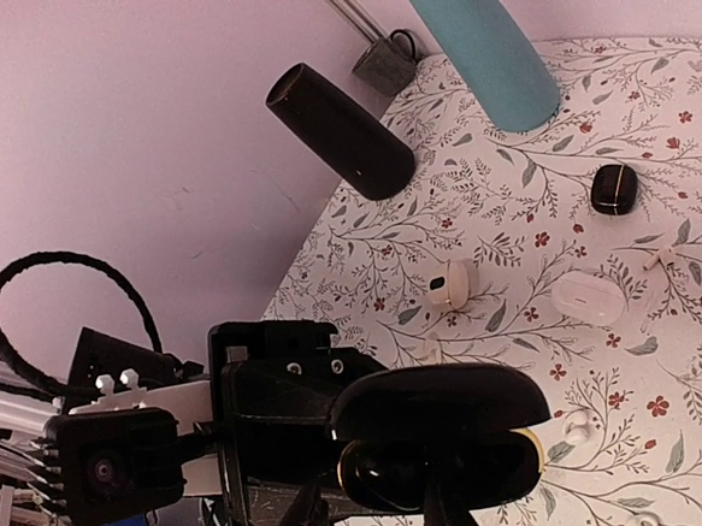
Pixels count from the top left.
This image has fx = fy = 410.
> To nudge the teal vase with the gripper, which way should the gripper head, left or right, from the camera's view?
right
> For the teal vase to switch to the other side of the gripper, must it move left or right in the camera's view?
left
> Does the left half of the photo contain more or less of the small black case at pixel (614,185) than the right half?
less
